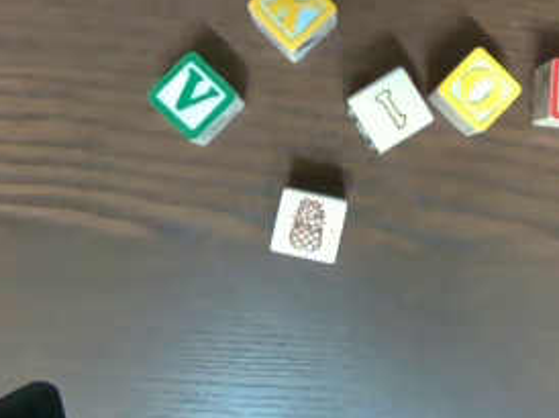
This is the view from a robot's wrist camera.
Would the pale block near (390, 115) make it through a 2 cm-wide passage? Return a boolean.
False
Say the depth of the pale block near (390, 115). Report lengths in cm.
The pale block near (390, 115) sits about 30.6 cm away.
